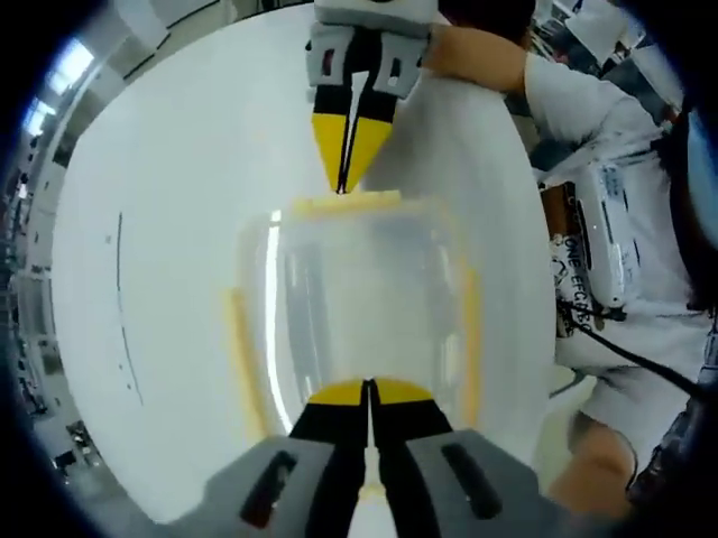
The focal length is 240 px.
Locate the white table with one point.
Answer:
(157, 224)

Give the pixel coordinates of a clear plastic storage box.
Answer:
[364,297]

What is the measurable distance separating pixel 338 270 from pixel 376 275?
33 mm

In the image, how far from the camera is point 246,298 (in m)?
0.200

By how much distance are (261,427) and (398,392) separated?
20.1 cm

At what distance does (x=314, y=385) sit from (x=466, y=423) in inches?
6.42

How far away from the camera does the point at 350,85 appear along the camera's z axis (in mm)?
115

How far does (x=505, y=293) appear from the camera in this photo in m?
0.202

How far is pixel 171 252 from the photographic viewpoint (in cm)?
20.2

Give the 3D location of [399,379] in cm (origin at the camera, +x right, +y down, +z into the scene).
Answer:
(3.2, 10.1, 19.7)

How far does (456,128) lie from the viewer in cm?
21.2

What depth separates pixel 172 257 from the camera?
202 millimetres

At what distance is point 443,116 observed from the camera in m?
0.213

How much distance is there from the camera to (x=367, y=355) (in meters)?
0.198

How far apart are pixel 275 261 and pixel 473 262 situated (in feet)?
0.594

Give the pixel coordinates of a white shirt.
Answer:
(660,238)

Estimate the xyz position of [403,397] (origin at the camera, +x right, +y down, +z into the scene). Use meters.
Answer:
(0.015, 0.051, 0.082)
